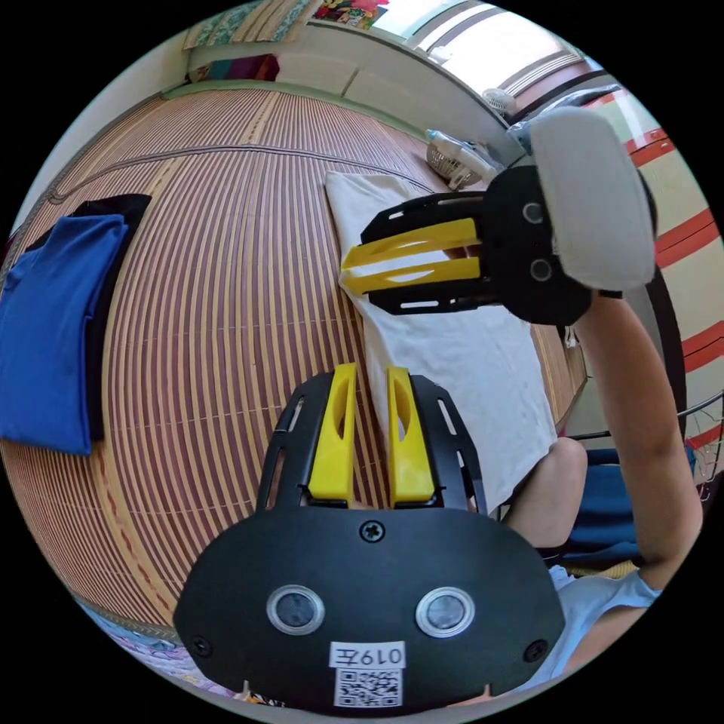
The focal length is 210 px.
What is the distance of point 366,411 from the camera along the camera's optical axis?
0.273m

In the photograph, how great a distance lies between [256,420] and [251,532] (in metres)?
0.189

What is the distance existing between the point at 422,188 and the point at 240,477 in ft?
2.667

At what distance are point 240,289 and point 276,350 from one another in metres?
0.094

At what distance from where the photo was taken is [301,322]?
0.259 metres

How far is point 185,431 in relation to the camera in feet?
0.561

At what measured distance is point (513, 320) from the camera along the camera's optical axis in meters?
0.555

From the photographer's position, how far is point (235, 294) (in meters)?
0.227

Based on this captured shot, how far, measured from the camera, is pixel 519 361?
52.6 cm

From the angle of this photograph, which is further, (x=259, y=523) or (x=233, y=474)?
(x=233, y=474)

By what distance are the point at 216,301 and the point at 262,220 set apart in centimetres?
16.0

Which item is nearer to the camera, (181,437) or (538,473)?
(181,437)

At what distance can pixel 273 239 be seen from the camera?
10.46 inches

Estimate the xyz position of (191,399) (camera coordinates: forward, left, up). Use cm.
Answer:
(18.2, 18.7, -3.3)

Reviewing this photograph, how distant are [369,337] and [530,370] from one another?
581 millimetres

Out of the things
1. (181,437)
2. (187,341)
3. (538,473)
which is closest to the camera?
(181,437)

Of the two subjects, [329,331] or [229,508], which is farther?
[329,331]

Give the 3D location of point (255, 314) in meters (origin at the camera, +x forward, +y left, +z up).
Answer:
(0.234, 0.134, 0.066)

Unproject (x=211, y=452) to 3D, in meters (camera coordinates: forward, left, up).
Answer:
(0.180, 0.163, -0.089)

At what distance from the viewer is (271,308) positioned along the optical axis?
245mm

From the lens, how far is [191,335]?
7.62 inches

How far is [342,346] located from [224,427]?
0.567 feet

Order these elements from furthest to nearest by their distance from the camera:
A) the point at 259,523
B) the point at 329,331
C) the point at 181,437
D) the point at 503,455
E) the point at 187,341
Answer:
the point at 503,455 → the point at 329,331 → the point at 187,341 → the point at 181,437 → the point at 259,523
